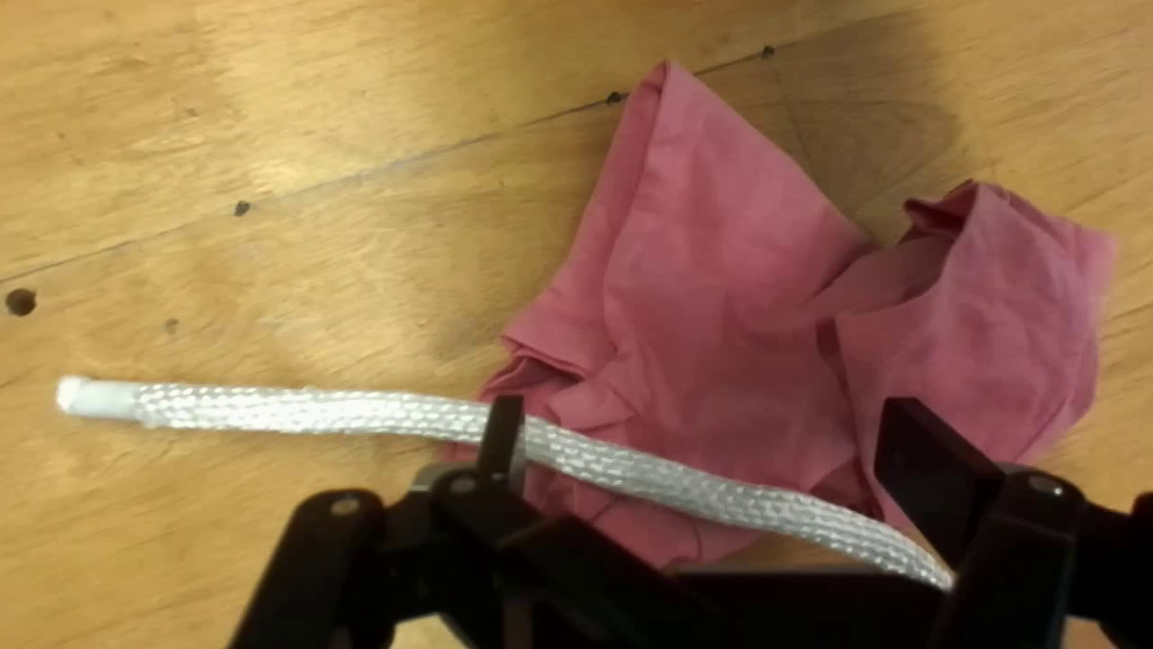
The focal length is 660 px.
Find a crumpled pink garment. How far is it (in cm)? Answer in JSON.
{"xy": [721, 297], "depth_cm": 21.9}
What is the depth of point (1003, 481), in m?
0.118
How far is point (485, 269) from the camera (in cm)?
24.8
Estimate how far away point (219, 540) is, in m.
0.225
